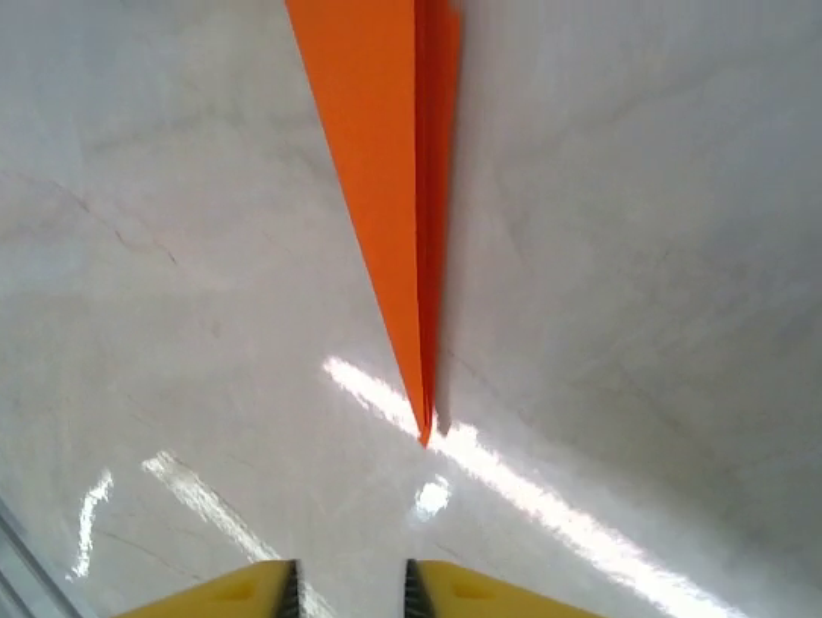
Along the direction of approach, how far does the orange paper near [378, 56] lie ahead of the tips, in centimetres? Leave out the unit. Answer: 7.5
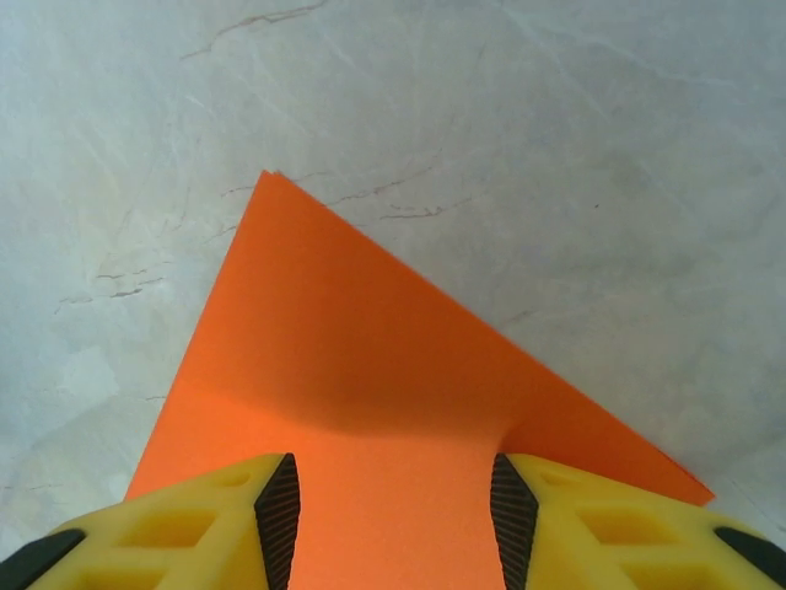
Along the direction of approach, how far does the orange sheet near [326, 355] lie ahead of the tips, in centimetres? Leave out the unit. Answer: 1.5
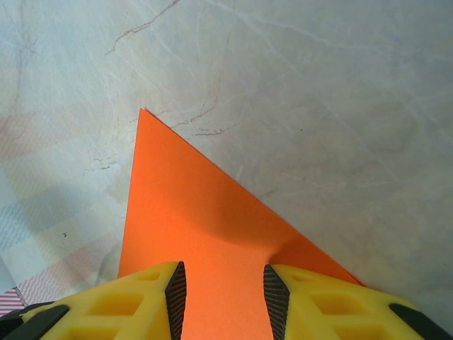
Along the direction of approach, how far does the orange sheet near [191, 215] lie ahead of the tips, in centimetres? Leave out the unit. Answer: 1.9
